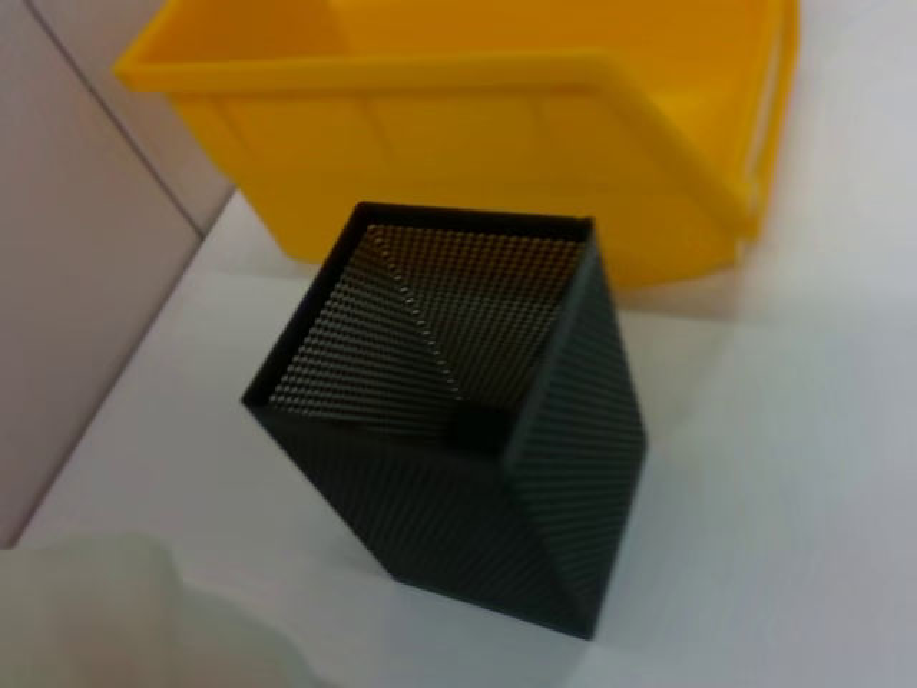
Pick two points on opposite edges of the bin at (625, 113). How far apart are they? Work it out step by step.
Real size ≈ 21.6 cm
Edges: (201, 142), (777, 142)
Size in pixels = 777 − 201 = 576 px
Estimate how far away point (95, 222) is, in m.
0.381
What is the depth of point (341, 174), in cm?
33.0
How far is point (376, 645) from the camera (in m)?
0.284
